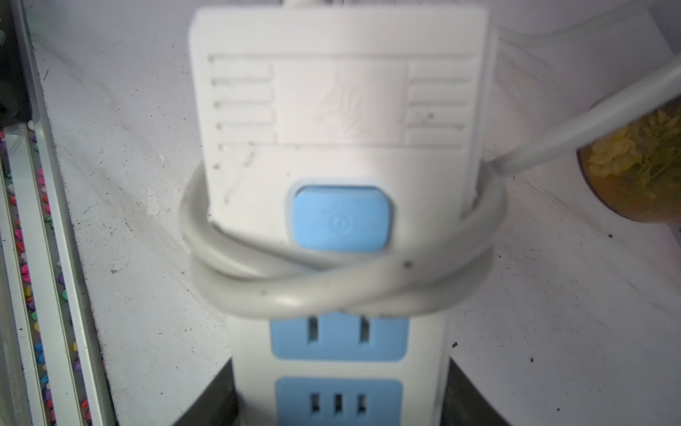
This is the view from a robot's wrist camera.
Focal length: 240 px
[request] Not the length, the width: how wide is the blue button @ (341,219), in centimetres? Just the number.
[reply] 1.4
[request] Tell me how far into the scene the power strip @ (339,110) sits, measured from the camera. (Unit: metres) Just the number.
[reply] 0.048
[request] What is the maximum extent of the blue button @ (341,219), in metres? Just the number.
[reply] 0.022
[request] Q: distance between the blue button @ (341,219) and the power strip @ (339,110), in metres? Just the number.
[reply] 0.021
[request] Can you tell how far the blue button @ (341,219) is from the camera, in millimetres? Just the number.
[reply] 53
